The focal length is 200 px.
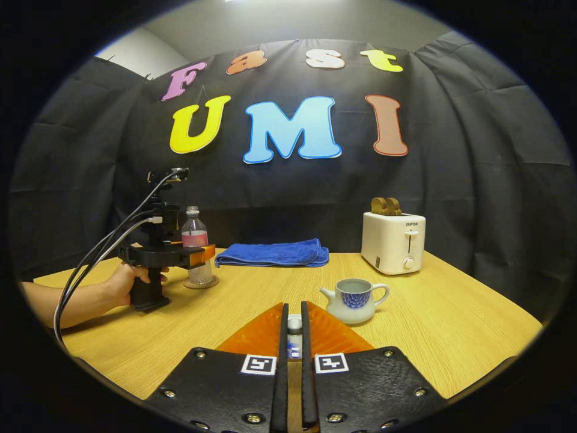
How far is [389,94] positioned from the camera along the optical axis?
1.914 feet

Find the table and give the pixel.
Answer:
(448,337)

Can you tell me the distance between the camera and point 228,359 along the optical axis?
6.0 cm

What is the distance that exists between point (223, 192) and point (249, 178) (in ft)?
0.383

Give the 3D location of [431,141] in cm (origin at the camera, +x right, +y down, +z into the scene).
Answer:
(59.4, -36.5, 57.8)

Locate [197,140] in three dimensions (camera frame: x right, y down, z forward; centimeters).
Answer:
(-37.1, -35.3, 66.2)

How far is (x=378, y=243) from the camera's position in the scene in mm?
461

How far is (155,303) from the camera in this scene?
25.8 centimetres

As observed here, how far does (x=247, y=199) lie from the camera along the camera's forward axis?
0.691 m

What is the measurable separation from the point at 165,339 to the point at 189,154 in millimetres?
748

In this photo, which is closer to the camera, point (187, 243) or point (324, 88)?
point (187, 243)

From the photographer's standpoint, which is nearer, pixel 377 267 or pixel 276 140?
pixel 377 267

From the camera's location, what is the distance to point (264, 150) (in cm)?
65.5

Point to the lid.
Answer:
[294, 328]

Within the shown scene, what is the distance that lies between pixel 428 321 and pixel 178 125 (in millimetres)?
1080

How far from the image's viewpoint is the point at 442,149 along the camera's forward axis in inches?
21.54

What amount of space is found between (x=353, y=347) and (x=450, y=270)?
0.517 meters

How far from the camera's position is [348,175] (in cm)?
63.7

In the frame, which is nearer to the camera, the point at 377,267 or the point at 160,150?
the point at 377,267

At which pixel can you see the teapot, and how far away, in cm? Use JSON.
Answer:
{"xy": [353, 299], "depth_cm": 24.2}
